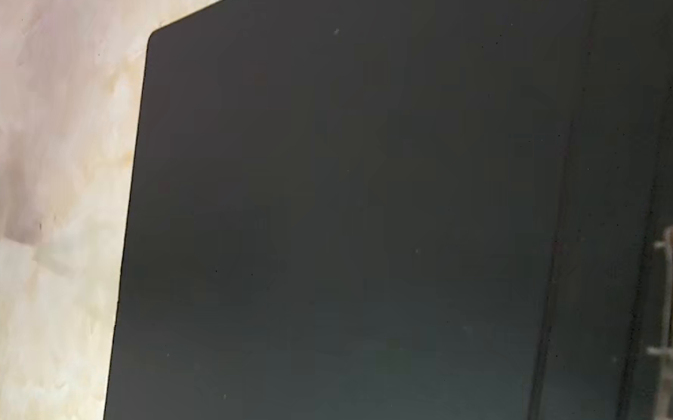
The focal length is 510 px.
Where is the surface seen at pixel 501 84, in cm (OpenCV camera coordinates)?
(4.8, -3.5, 18.4)

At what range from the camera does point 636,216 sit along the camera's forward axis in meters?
0.157

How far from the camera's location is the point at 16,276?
392 mm

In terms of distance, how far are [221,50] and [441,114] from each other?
0.128 m

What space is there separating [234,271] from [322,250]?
5.1 centimetres

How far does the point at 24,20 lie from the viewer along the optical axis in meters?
0.449

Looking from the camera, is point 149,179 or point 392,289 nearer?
point 392,289

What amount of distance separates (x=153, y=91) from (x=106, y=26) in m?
0.093

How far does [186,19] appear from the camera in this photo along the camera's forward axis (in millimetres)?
292

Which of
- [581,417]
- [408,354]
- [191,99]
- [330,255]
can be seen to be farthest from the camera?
[191,99]

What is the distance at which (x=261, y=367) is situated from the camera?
0.217 meters

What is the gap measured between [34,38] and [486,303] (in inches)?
17.44

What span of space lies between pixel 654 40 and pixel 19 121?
45.7 centimetres

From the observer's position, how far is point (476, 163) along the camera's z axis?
18.3cm

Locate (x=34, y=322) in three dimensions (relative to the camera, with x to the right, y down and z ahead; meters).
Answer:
(-0.243, 0.083, 0.361)

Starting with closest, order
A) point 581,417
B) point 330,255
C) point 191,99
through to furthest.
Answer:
1. point 581,417
2. point 330,255
3. point 191,99

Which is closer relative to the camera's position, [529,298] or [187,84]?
[529,298]

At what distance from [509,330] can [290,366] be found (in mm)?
85

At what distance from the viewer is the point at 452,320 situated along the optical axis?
176mm

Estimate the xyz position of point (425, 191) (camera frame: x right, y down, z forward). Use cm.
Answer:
(2.8, -0.4, 19.1)

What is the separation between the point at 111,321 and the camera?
0.295 meters

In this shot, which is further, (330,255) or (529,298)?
(330,255)

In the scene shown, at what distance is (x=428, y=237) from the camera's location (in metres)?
0.186
